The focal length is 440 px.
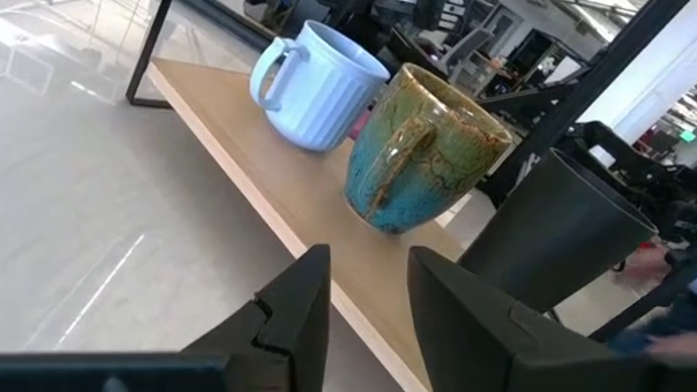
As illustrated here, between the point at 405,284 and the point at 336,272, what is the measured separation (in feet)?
0.207

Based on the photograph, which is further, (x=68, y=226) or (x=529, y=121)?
(x=529, y=121)

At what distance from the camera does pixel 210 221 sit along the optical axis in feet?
1.069

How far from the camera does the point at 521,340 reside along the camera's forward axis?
0.205 ft

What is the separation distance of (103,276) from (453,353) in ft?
0.735

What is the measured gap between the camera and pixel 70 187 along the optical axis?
0.890 ft

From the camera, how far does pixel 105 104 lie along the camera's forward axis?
1.179 feet

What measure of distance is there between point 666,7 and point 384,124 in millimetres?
604

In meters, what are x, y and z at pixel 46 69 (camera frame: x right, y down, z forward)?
(-0.251, -0.105, 0.348)

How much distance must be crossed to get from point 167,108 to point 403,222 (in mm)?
253

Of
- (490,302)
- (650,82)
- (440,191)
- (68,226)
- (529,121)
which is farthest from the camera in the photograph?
(650,82)

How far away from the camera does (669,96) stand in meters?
3.498

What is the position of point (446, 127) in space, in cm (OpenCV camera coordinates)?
(6.2, -4.4, 27.8)

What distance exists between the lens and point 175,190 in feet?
1.081

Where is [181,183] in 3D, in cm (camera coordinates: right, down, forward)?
(-13.2, -1.0, 33.9)

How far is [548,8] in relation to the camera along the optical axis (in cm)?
404.2

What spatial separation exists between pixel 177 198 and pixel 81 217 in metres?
0.073

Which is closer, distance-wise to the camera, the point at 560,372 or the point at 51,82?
the point at 560,372

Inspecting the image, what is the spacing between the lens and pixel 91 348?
0.206 metres

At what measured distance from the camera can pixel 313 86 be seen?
1.138ft

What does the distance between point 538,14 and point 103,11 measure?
14.378 feet

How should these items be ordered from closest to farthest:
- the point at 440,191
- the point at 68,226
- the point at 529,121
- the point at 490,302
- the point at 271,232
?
the point at 490,302, the point at 68,226, the point at 440,191, the point at 271,232, the point at 529,121

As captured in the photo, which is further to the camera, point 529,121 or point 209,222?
point 529,121
